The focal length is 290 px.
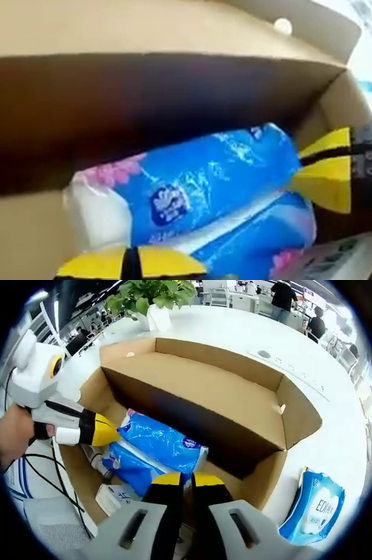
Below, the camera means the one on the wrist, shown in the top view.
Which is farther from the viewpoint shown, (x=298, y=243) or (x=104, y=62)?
(x=298, y=243)

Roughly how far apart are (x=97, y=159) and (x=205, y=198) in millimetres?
69

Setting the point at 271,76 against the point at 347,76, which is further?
the point at 347,76

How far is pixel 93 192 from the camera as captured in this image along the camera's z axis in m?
0.12

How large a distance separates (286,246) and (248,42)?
11.3 centimetres

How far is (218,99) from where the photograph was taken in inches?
5.86

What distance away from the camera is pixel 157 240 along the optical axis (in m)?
0.12

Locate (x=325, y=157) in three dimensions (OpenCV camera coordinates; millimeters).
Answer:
(91, 13, 167)

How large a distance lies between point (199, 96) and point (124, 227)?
0.07 meters

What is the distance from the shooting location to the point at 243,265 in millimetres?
128

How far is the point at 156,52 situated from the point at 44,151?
7.8 centimetres

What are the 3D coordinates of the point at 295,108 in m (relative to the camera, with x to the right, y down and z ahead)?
(0.088, -0.023, 0.212)

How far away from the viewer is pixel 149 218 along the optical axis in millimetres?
118

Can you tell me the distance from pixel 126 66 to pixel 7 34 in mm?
46

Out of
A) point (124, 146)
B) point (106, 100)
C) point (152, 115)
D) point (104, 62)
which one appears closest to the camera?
point (104, 62)

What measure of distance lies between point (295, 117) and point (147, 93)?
159 mm

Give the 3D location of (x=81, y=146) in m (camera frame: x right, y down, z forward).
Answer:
(-0.054, 0.004, 0.140)

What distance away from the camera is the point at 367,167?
0.13m

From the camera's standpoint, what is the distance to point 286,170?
16.3 cm

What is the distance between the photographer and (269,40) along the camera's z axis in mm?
168

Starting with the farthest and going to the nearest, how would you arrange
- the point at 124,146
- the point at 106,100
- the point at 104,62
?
the point at 124,146 → the point at 106,100 → the point at 104,62

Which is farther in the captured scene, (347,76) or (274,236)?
(347,76)

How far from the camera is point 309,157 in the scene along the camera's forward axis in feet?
0.57
